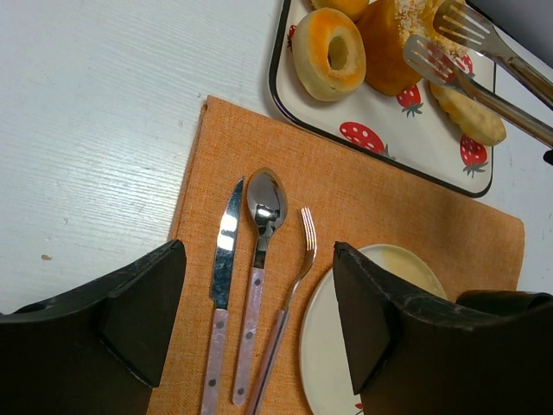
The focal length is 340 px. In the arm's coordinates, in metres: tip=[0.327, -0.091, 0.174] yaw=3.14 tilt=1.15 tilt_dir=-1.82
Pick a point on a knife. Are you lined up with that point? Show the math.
Knife: pixel (227, 235)
Where the gripper would land if lowered vertically: (178, 263)
Gap right in the picture ≈ 0.039 m
Gap up in the picture ≈ 0.025 m
Picture right, in the arm's axes = (cos(yaw), sin(yaw)) = (cos(3.14), sin(3.14)) = (-1.000, 0.002)
Picture up, in the arm's axes = (-sin(yaw), cos(yaw)) = (-0.002, -1.000)
Move = gap right * picture right + gap up * picture up = 0.039 * (-1.000, 0.002) + 0.025 * (-0.002, -1.000) = (-0.039, -0.025) m
Target = tip + move = (0.327, -0.091) + (-0.039, -0.025) = (0.288, -0.116) m
Distance to move = sqrt((-0.039)^2 + (-0.025)^2) = 0.046 m
Lined up (within 0.02 m)? 0.046 >= 0.02, so no
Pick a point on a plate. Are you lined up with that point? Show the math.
Plate: pixel (411, 134)
Where the gripper would land if lowered vertically: (178, 263)
Gap right in the picture ≈ 0.282 m
Gap up in the picture ≈ 0.167 m
Picture right, in the arm's axes = (cos(yaw), sin(yaw)) = (cos(3.14), sin(3.14)) = (-1.000, 0.002)
Picture up, in the arm's axes = (-sin(yaw), cos(yaw)) = (-0.002, -1.000)
Move = gap right * picture right + gap up * picture up = 0.282 * (-1.000, 0.002) + 0.167 * (-0.002, -1.000) = (-0.282, -0.166) m
Target = tip + move = (0.327, -0.091) + (-0.282, -0.166) = (0.045, -0.257) m
Distance to move = sqrt((-0.282)^2 + (-0.166)^2) = 0.327 m
Lined up (within 0.02 m)? 0.327 >= 0.02, so no
